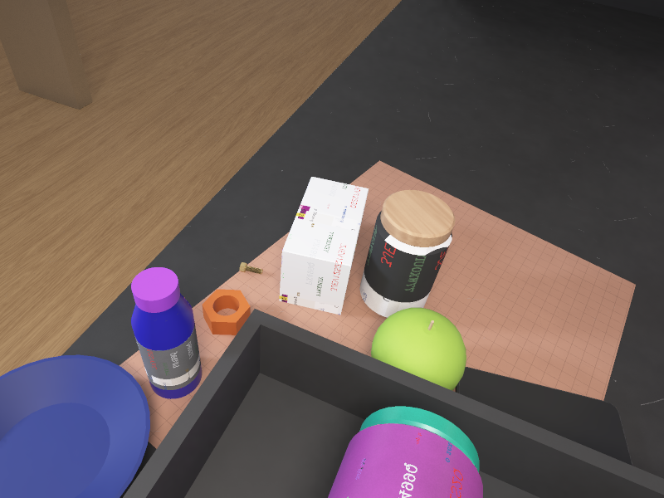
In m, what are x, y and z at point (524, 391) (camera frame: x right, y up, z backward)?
(0.174, -0.129, -0.416)

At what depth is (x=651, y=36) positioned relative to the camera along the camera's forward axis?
4.236ft

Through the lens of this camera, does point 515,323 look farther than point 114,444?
Yes

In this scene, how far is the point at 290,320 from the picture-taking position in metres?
0.45

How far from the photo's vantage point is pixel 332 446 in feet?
1.20

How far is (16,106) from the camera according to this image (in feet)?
6.33

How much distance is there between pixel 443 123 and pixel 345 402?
0.56 metres

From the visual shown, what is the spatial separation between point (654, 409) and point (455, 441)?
27.7 centimetres

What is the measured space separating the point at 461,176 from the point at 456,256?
6.87 inches

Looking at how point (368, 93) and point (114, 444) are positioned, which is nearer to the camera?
point (114, 444)

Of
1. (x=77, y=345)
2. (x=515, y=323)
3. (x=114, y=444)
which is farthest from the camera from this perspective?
(x=515, y=323)

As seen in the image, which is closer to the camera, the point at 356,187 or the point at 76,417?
the point at 76,417

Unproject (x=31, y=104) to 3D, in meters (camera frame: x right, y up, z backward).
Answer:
(-1.285, 0.619, -1.956)

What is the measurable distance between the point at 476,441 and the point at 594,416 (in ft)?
0.46

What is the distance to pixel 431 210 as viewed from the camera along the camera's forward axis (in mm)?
410

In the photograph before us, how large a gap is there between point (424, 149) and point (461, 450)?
20.43 inches

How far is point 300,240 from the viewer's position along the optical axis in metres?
0.43

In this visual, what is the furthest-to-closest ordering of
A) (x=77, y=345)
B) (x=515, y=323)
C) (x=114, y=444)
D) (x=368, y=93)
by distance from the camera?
(x=368, y=93), (x=515, y=323), (x=77, y=345), (x=114, y=444)

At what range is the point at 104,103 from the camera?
79.91 inches

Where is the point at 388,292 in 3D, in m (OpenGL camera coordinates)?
(0.053, -0.042, -0.436)

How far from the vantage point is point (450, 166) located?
26.96 inches

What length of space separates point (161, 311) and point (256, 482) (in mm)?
147

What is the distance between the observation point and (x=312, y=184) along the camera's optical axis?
1.606 ft
